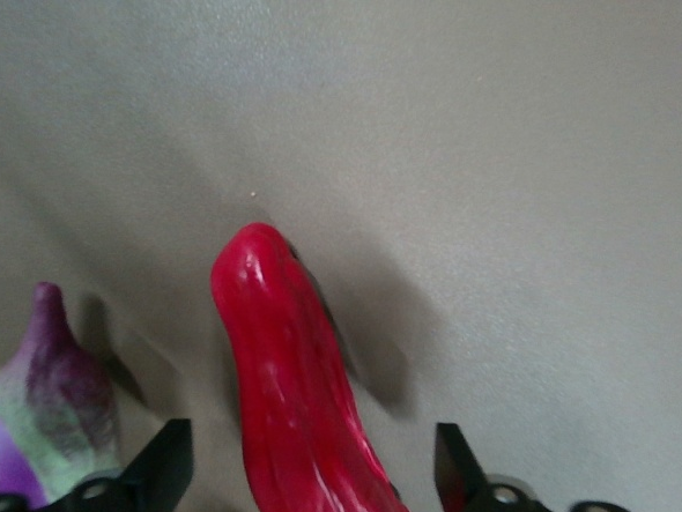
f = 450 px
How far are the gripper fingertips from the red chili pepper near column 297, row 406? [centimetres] About 4.5 centimeters
